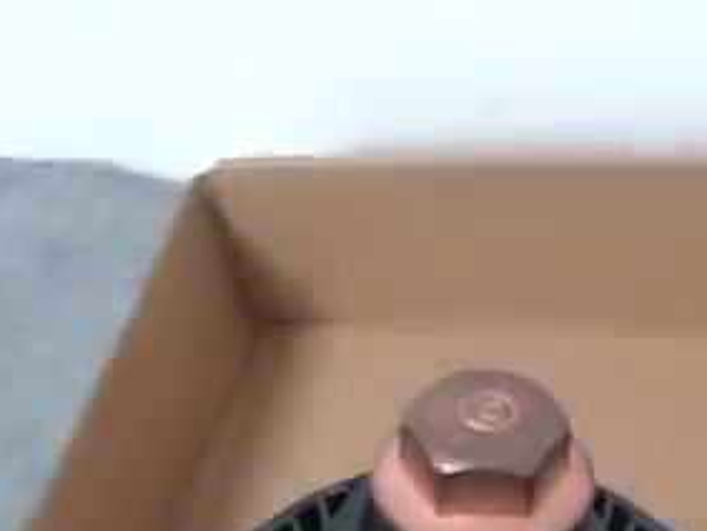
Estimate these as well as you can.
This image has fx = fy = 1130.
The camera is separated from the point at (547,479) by 4 inches.
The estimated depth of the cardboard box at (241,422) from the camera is 14 inches.
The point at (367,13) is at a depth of 15 inches.
